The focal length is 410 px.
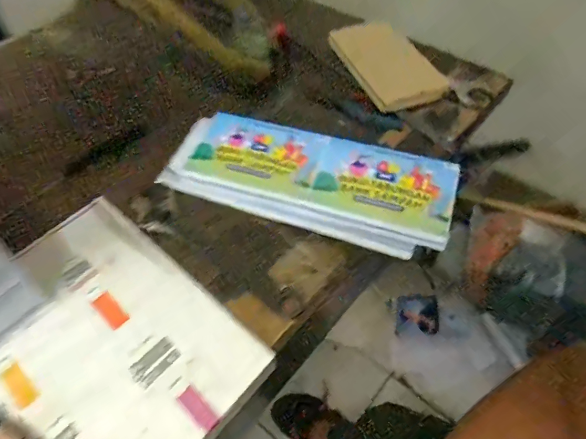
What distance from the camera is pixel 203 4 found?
684mm

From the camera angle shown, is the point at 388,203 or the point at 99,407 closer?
the point at 99,407

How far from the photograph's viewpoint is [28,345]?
388 millimetres

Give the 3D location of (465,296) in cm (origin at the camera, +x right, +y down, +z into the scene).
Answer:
(44.1, 19.6, 105.7)

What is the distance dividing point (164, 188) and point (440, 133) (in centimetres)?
34.7

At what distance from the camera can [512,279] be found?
3.364 ft

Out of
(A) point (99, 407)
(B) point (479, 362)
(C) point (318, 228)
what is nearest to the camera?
(A) point (99, 407)

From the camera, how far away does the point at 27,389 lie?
0.365 m

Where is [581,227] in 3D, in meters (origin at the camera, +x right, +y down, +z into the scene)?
(0.647, 0.018, 0.929)

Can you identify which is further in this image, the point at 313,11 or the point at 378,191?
the point at 313,11

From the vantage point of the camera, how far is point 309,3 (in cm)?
65.9

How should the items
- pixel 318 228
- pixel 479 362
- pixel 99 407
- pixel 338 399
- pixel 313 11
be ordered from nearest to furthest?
pixel 99 407 < pixel 318 228 < pixel 313 11 < pixel 479 362 < pixel 338 399

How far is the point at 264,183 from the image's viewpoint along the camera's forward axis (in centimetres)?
47.7

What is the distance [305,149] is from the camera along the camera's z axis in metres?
0.497

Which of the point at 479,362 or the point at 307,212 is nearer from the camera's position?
the point at 307,212

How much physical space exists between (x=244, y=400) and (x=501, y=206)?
0.895 m

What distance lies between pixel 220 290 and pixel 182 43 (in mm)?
451

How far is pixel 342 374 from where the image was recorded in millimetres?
1113

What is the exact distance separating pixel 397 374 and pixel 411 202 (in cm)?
76.5

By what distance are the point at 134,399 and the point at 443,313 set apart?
2.848ft

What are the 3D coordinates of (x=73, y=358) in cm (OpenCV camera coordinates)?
(-20.2, 12.8, 38.3)

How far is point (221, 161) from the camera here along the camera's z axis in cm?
49.3

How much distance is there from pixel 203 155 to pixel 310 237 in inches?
6.67
